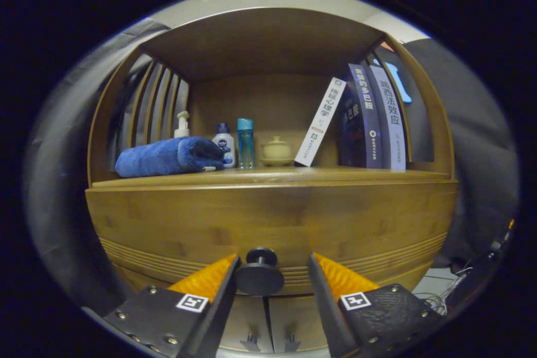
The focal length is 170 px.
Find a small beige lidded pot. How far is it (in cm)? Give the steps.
Location: (277, 150)
Opposite edges: (262, 152), (291, 150)
Apparent size = sqrt((291 - 262)^2 + (152 - 150)^2) = 29 px
Physical size ≈ 6.7 cm
Distance = focal length * physical size / apparent size = 170 * 6.7 / 29 = 39.3 cm
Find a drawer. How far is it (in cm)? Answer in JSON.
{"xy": [272, 228], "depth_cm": 14.1}
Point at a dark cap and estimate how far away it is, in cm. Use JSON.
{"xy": [222, 128], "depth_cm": 40.6}
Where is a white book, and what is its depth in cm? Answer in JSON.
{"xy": [321, 122], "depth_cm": 30.5}
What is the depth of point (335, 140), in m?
0.459
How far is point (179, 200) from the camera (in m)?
0.135
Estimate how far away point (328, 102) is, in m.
0.295
